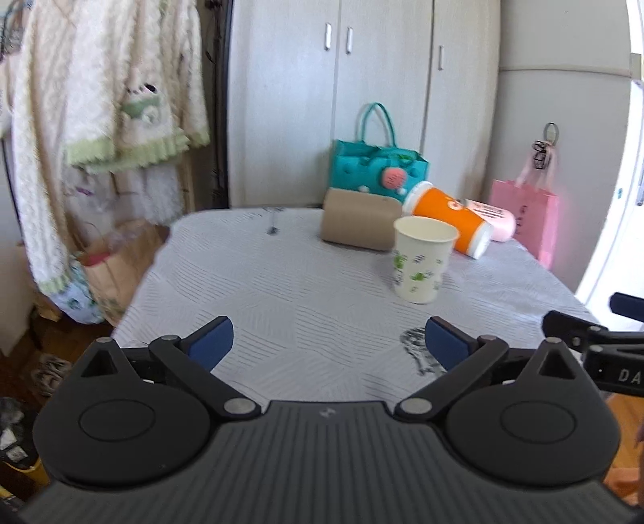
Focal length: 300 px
What's the depth to point <488, 250>? 45.1 centimeters
How much more remote from the camera is point <316, 190> than point <342, 231>? 65.4 centimeters
Point <308, 13> or point <183, 32>: which one is farther away from the camera? Point <308, 13>
Between point <342, 231> and point <308, 13>, what's the distance? 81.7 centimeters
Tell me the distance between the camera and point <329, 151>. 99.4 centimeters
i need the depth for point <133, 287> 83.1 centimeters
